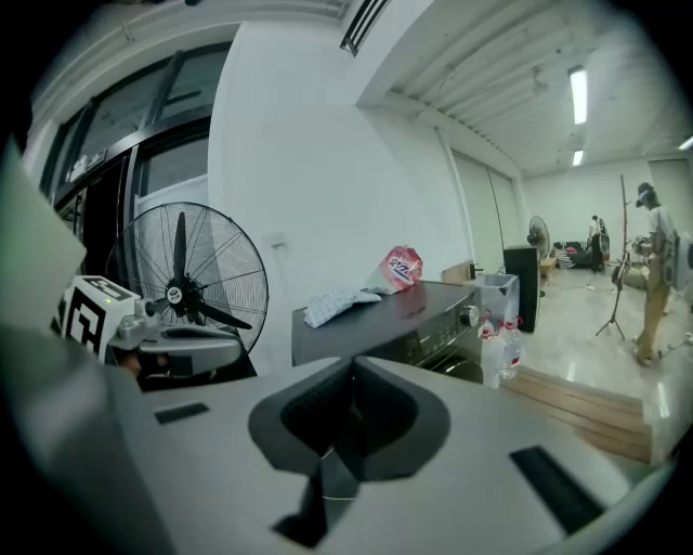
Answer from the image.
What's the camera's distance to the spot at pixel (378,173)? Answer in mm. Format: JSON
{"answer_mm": 1186}
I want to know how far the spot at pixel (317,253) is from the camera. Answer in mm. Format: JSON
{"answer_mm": 1031}
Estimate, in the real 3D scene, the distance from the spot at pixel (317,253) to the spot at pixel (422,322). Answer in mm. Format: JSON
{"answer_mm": 816}
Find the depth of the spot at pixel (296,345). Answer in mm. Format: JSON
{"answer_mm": 392}
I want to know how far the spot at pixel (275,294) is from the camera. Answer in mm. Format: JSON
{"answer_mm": 941}
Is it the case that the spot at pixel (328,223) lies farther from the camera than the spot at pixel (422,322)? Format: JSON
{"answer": true}
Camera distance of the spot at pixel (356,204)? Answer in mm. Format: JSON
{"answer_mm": 1122}
